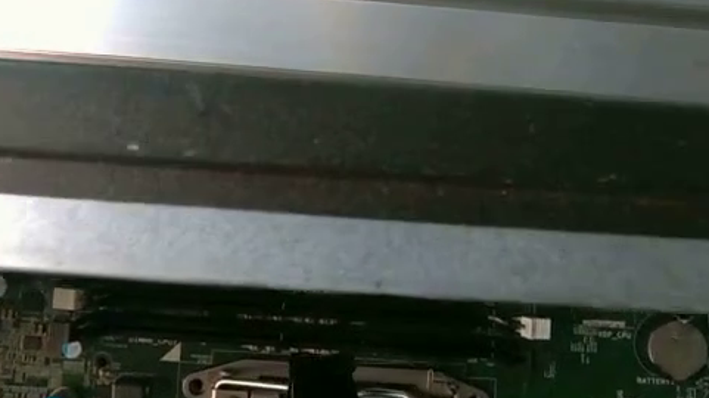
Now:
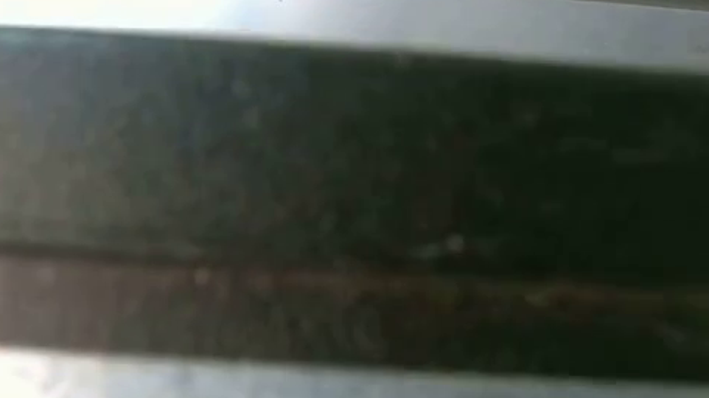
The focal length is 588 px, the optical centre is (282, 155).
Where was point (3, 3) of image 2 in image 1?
[97, 22]
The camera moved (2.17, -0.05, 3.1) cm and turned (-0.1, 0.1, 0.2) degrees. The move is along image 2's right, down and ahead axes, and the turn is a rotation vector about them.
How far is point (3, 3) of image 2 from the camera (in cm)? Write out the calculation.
In image 1: (97, 22)
Lens distortion: small
With the camera's turn undone = (97, 22) rotated by (0.1, -0.1, -0.2) degrees = (95, 21)
Disparity in x = 95 − 3 = 92 px
Pixels from centre = 95 − 282 = -187 px
Depth = (focal length × move right − pixels from centre × move ahead) ÷ disparity = (588 × 2.17 − (-187) × 3.1) ÷ 92 = (1275.96 − (-579.7)) ÷ 92 = 1855.66 ÷ 92 = 20.2 cm
